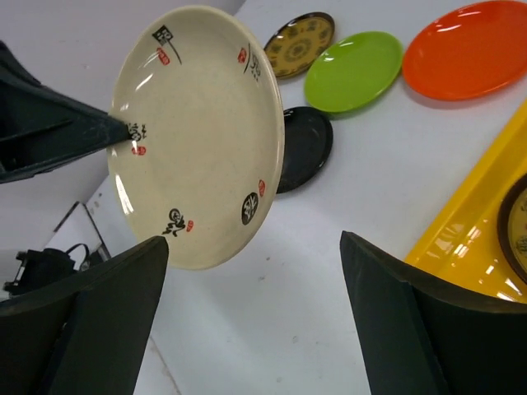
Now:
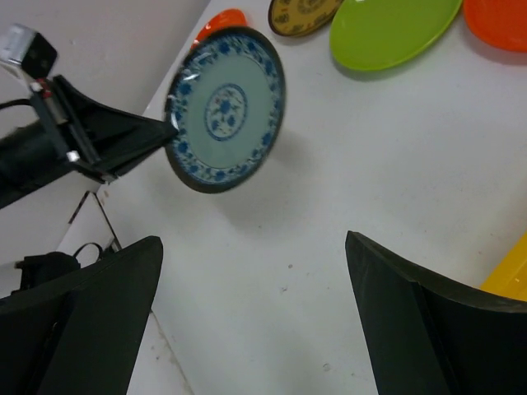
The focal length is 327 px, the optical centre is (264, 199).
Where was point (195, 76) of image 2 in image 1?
moved
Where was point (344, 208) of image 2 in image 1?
[314, 212]
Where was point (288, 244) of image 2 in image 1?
[267, 242]
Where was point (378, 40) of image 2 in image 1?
[344, 87]
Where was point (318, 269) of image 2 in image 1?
[291, 260]
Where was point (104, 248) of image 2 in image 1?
[91, 252]
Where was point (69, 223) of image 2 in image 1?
[55, 230]
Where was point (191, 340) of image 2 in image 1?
[174, 329]
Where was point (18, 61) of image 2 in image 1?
moved
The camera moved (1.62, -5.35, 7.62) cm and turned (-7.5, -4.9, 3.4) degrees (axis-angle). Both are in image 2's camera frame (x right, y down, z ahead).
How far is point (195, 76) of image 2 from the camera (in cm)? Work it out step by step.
Same point in image 1: it moved, so can't triangulate
Depth by eye ≈ 31.9 cm
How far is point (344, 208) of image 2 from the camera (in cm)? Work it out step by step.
Same point in image 1: (314, 212)
Lens distortion: small
Without the rotation = (314, 212) rotated by (7.5, 4.9, -3.4) degrees = (343, 165)
Shift in y = 165 - 208 = -43 px
Pixels from centre = 165 - 199 = -34 px
Depth = (focal length · move down - pixels from centre · move ahead) / shift = (327 · (-5.35) - (-34) · 7.62) / (-43) = (-1749.45 - (-259.08)) / (-43) = -1490.37 / (-43) = 34.7 cm
